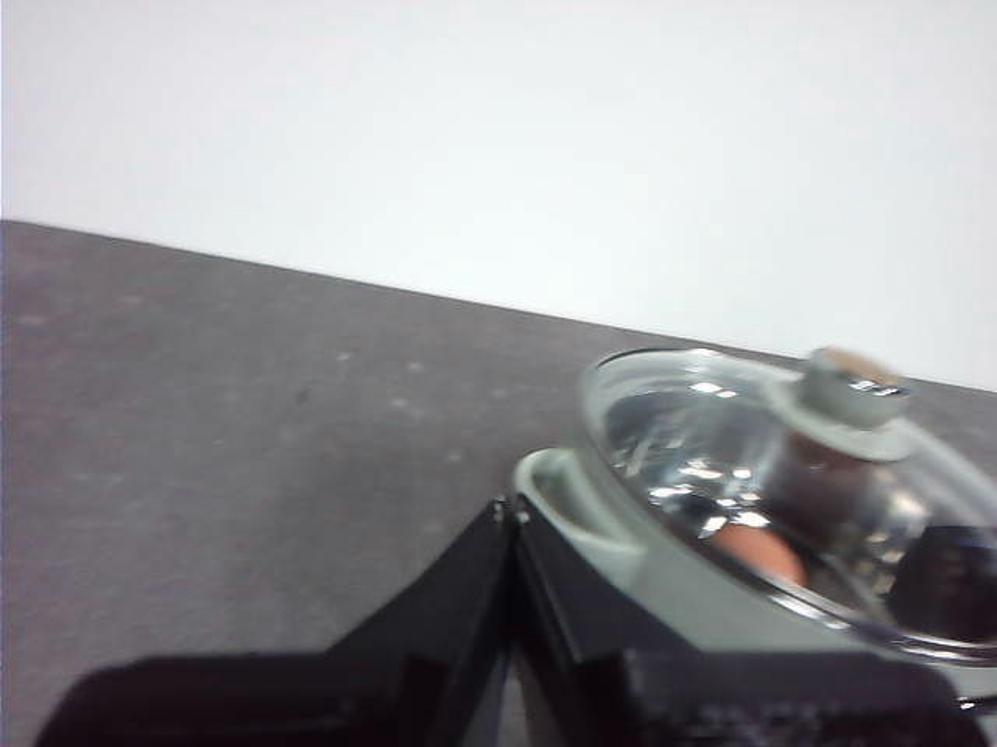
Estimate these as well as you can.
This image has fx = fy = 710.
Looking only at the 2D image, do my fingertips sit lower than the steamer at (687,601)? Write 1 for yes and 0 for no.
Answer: 0.
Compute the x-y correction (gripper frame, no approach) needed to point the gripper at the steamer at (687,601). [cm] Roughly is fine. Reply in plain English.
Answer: Go 7 cm to the right and 11 cm down.
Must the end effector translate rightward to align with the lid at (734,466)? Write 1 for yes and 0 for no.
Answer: 1
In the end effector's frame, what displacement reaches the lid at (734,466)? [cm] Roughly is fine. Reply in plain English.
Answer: Measured from the fingertips in the gripper's frame, the lid at (734,466) lies 14 cm to the right, 14 cm down and 29 cm forward.
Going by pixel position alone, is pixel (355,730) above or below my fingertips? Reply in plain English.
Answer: Pixel (355,730) appears below the fingertips in the photo.
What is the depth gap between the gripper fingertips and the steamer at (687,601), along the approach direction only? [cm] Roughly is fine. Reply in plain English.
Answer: Around 11 cm to go.
